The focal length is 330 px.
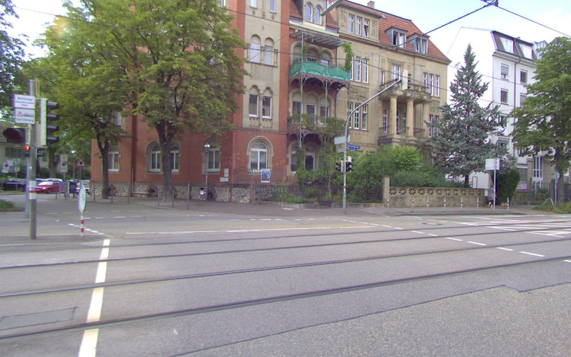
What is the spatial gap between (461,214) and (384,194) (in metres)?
6.11

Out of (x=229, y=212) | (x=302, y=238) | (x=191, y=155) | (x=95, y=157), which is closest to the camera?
(x=302, y=238)

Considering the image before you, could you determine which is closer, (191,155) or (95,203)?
(95,203)

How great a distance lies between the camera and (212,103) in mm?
19168

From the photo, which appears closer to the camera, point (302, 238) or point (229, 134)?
point (302, 238)

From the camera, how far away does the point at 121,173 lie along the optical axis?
29.0m

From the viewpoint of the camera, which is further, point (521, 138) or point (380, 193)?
point (521, 138)

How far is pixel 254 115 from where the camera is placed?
25.0 metres

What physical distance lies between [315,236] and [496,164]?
2284cm

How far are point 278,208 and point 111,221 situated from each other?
9074 millimetres

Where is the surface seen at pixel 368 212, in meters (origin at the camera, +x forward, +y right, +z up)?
(18.62, 4.58, -1.78)

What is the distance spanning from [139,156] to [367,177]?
19.2 metres

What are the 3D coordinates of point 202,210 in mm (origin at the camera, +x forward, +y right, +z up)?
(17136, -4298, -1562)

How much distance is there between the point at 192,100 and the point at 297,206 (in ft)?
27.0

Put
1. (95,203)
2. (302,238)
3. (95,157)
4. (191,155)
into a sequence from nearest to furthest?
(302,238) < (95,203) < (191,155) < (95,157)

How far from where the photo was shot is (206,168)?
25.6 m

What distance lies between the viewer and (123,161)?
28939 mm

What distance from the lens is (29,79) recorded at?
16684 millimetres

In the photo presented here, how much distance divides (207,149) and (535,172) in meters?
42.0

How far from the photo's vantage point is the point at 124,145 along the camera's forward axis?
2892 centimetres

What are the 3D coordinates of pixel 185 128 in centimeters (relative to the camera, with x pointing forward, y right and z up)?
(2670, -804, 386)

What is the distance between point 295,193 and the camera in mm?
21128

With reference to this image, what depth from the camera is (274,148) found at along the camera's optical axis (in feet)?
84.0
